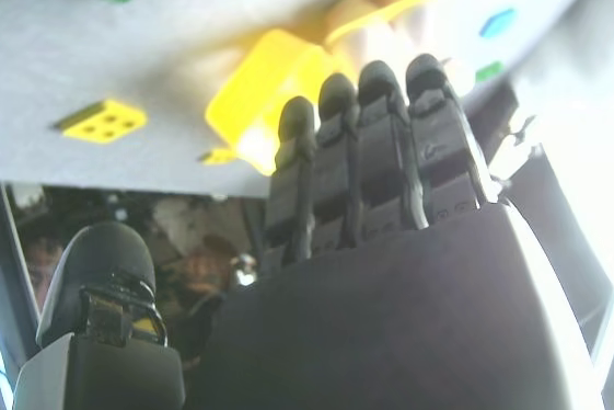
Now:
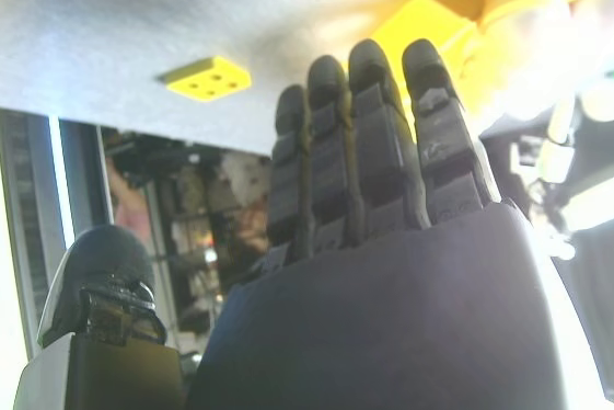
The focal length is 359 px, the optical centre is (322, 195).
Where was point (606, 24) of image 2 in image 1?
[419, 33]
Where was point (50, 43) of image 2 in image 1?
out of view
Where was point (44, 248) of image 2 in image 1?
out of view
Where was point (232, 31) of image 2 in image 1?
[115, 75]
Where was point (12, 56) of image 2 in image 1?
out of view
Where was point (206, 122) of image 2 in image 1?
[113, 165]
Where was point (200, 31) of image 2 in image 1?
[84, 78]
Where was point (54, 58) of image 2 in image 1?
out of view
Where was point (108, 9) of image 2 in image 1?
out of view
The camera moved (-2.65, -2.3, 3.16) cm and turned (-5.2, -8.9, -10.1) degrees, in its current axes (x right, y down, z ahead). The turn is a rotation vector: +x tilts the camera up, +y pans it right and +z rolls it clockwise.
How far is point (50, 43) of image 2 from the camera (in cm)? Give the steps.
In image 1: out of view, so can't triangulate
Depth ≈ 17.3 cm
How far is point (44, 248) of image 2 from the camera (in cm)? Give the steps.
In image 1: out of view, so can't triangulate
Depth ≈ 37.5 cm
